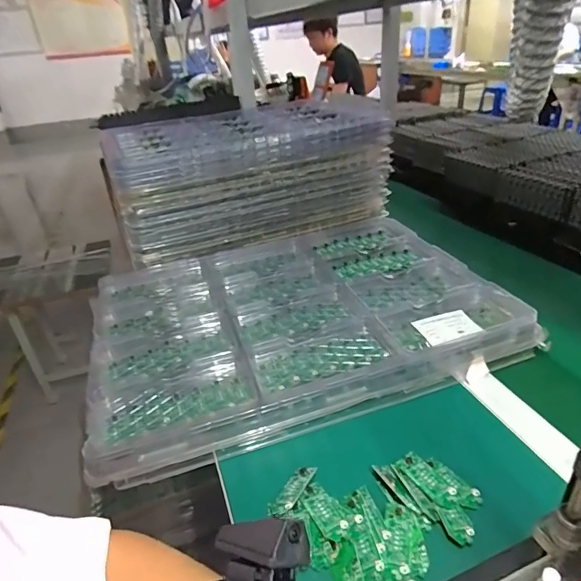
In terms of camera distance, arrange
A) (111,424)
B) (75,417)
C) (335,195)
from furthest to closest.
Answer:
1. (75,417)
2. (335,195)
3. (111,424)

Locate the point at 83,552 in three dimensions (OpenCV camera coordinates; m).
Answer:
(-0.147, 0.185, 0.308)

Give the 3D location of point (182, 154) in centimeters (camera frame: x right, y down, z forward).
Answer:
(-19.0, -23.8, 76.4)

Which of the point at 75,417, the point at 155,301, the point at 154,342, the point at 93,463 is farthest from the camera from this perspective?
the point at 75,417

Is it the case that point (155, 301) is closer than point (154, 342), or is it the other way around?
point (154, 342)

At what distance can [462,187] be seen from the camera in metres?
1.03

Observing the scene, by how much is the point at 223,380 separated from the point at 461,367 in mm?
287

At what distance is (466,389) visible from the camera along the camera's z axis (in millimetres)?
519

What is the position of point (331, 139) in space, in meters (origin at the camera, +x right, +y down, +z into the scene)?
(0.081, -0.297, 0.854)

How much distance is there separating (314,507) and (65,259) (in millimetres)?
1559

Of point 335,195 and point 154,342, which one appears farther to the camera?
point 335,195

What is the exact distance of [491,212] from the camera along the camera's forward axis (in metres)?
0.99

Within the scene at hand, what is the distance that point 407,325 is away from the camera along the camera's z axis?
1.910 feet

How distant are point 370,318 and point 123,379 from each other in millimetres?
327

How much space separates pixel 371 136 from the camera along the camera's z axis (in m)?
0.89

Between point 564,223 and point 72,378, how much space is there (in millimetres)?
1633

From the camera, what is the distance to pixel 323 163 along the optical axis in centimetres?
86.3

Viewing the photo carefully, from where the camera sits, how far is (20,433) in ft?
5.35

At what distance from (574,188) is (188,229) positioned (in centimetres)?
70.6

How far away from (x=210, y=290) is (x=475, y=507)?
0.47m

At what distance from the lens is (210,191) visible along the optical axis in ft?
2.62

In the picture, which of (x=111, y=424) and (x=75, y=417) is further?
(x=75, y=417)

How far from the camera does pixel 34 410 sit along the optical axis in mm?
1677
